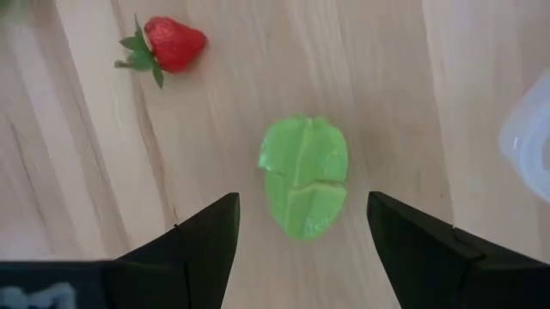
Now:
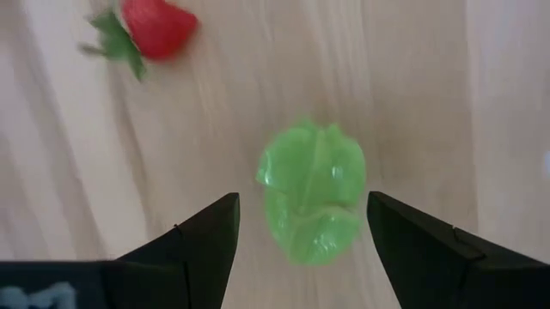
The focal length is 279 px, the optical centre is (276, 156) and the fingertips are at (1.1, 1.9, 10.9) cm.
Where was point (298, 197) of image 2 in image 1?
[291, 176]
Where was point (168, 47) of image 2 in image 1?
[182, 61]
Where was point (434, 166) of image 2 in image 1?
[408, 153]
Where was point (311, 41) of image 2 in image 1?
[299, 49]
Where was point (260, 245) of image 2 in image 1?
[261, 224]
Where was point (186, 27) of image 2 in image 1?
[197, 45]
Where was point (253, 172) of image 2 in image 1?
[254, 162]
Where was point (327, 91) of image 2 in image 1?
[315, 90]
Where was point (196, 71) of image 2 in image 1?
[205, 79]
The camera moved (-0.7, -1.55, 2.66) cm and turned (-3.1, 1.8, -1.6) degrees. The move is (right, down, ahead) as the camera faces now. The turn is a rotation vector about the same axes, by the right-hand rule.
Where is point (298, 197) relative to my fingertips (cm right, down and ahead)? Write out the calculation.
Same point in image 1: (291, 176)
Lens distortion: small
Corrected for the turn = (291, 176) rotated by (3.1, -1.8, 1.6) degrees = (282, 161)
Disparity in y = 161 - 197 = -36 px
Pixels from centre = 161 - 156 = 5 px
Depth = (focal length · move down - pixels from centre · move ahead) / disparity = (279 · (-1.55) - 5 · 2.66) / (-36) = (-432.45 - 13.3) / (-36) = -445.75 / (-36) = 12.4 cm
Right of the camera = (x - centre x) · depth / focal length = (298 - 276) · 12.4 / 279 = 1.0 cm
Down from the camera = (y - centre y) · depth / focal length = (197 - 156) · 12.4 / 279 = 1.8 cm
From the fingertips = (right, down, depth) - fingertips = (1.0, 1.8, 12.4) - (1.1, 1.9, 10.9) = (-0.1, -0.1, 1.5) cm
Between the fingers? maybe
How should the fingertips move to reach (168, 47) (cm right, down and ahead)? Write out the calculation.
Same point in image 1: (182, 61)
Lens distortion: small
Corrected for the turn = (182, 61) rotated by (3.1, -1.8, 1.6) degrees = (173, 40)
Disparity in y = 40 - 47 = -7 px, too small to triangulate
Depth ≈ 14.0 cm
Right of the camera = (x - centre x) · depth / focal length = (168 - 276) · 14.0 / 279 = -5.4 cm
Down from the camera = (y - centre y) · depth / focal length = (47 - 156) · 14.0 / 279 = -5.5 cm
From the fingertips = (right, down, depth) - fingertips = (-5.4, -5.5, 14.0) - (1.1, 1.9, 10.9) = (-6.5, -7.4, 3.1) cm
Between the fingers? no
